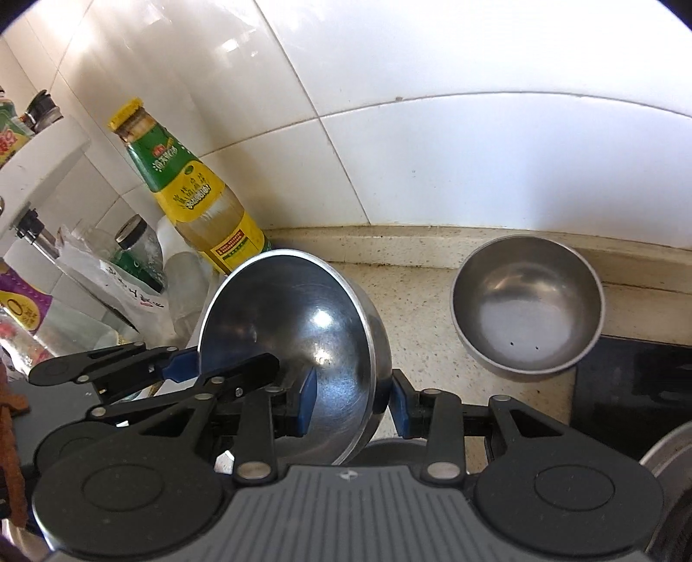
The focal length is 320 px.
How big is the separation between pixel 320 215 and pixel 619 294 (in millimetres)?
314

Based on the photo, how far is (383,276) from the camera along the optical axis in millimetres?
337

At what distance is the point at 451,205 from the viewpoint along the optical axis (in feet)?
0.859

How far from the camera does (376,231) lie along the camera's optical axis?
12.41 inches

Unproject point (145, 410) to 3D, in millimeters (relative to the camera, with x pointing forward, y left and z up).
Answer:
(107, 83, -45)

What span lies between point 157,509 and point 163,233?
456 millimetres

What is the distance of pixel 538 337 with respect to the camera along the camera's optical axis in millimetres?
217

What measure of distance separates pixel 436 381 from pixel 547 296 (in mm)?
113

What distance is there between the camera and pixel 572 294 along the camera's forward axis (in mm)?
201

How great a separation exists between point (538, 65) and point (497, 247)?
14.1 cm

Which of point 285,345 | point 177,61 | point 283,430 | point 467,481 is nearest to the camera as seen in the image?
point 467,481

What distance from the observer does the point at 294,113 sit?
0.234 meters

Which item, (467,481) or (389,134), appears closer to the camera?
(467,481)

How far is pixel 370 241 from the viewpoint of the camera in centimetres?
32.0

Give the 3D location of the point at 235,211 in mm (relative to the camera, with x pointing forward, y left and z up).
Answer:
(305, 114, 87)

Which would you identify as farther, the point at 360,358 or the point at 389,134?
the point at 389,134

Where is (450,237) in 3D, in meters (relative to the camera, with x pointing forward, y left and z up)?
(0.276, -0.091, 0.054)

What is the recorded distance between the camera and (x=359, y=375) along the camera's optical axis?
0.152 meters

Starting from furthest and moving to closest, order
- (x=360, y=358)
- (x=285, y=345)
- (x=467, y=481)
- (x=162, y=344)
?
(x=162, y=344) → (x=285, y=345) → (x=360, y=358) → (x=467, y=481)

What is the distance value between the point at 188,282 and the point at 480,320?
0.320m

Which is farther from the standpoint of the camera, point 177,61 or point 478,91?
point 177,61

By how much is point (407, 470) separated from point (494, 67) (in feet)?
0.701

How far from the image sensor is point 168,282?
36.2cm
